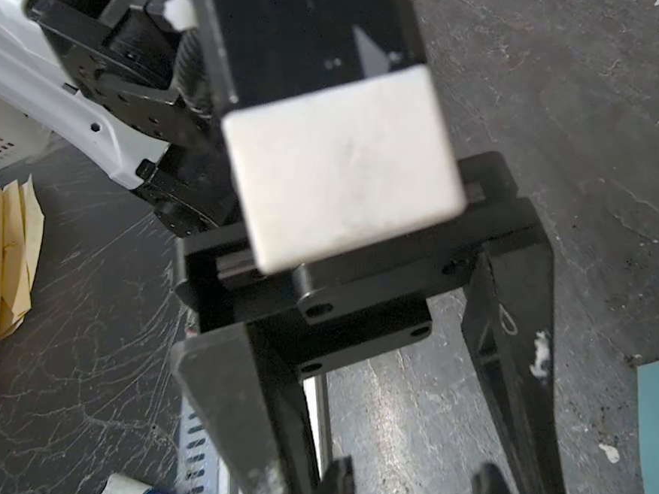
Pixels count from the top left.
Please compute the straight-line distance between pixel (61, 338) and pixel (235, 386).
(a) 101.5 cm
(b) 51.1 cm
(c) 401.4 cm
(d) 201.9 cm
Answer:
(b) 51.1 cm
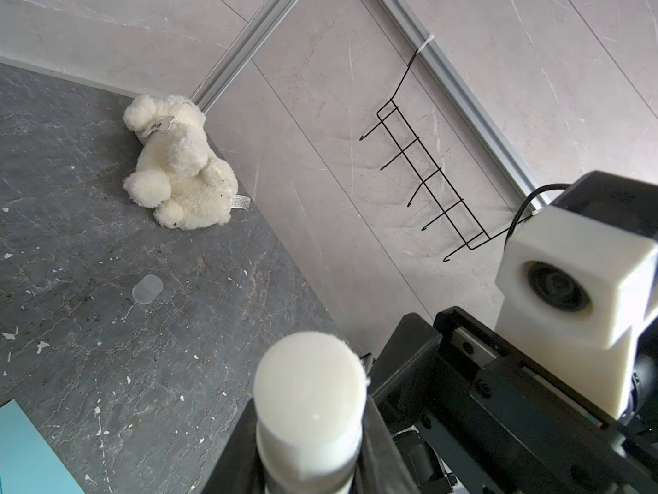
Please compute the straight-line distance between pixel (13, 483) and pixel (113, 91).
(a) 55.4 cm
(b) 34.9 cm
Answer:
(a) 55.4 cm
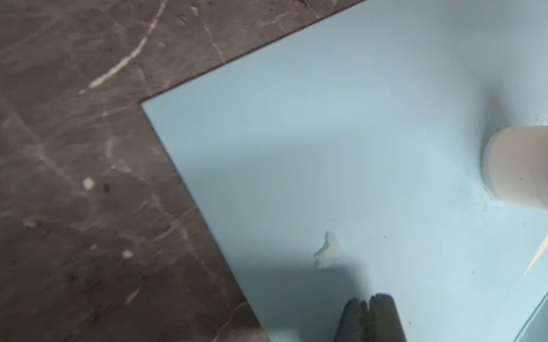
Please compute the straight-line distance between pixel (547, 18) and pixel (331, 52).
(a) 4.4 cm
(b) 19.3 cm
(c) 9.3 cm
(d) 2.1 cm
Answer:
(c) 9.3 cm
